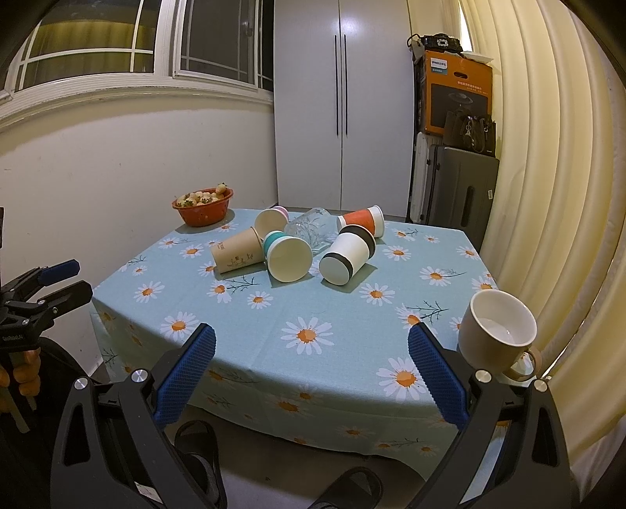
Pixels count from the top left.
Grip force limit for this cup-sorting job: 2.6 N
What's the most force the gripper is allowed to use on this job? 2.6 N
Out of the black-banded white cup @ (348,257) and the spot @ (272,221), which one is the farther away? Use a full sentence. Between the black-banded white cup @ (348,257) and the spot @ (272,221), the greater distance from the camera belongs to the spot @ (272,221).
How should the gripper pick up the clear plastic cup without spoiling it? Close the jaws slowly and squeeze only lightly, since thin plastic crushes easily.
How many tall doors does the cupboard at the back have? The cupboard has two tall doors.
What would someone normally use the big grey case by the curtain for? Packing belongings for travel
